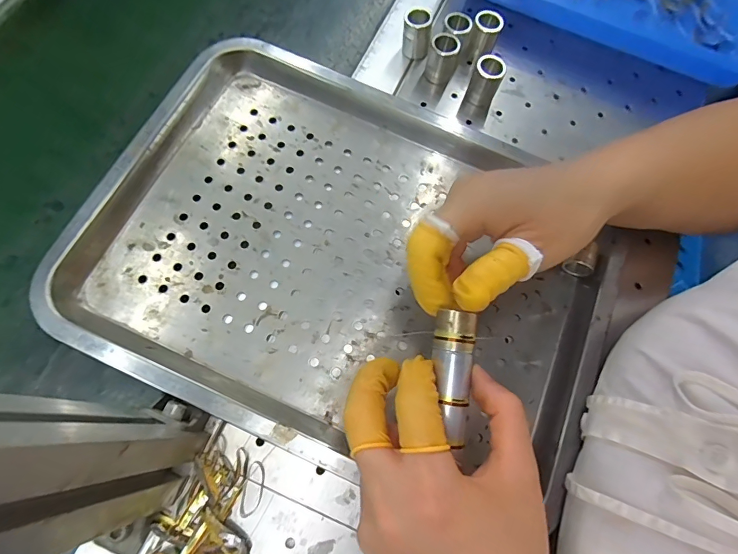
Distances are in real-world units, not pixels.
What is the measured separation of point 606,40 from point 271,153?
319 millimetres

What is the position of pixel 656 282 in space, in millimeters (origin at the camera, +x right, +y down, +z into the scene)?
(228, 4, 330)

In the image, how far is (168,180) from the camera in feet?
0.980

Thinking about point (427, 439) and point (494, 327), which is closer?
point (427, 439)

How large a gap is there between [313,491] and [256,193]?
0.658 ft

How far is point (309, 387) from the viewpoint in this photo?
0.853 feet

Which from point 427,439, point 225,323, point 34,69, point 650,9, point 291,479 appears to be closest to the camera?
point 427,439

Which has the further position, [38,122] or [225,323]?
[38,122]

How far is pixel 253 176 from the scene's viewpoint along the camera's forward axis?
1.006 feet

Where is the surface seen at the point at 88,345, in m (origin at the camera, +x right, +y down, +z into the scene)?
(-0.165, 0.040, 0.245)

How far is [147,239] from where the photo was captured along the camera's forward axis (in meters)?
0.285

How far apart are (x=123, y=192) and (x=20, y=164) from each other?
0.103 m

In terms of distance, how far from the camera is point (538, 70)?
366 mm

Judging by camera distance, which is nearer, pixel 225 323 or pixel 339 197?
pixel 225 323

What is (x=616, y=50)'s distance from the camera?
0.378m

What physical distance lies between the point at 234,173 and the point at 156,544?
23.6 cm

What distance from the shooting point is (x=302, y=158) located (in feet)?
1.033

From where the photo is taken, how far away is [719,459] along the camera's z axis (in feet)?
0.575

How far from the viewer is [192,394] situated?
0.786 ft

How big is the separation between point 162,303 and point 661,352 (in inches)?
11.58

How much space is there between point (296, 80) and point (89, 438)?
0.284 metres

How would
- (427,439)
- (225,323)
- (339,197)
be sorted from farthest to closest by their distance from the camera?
(339,197), (225,323), (427,439)

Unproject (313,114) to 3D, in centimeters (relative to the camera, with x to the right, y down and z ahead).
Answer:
(-4.3, -12.7, 32.6)
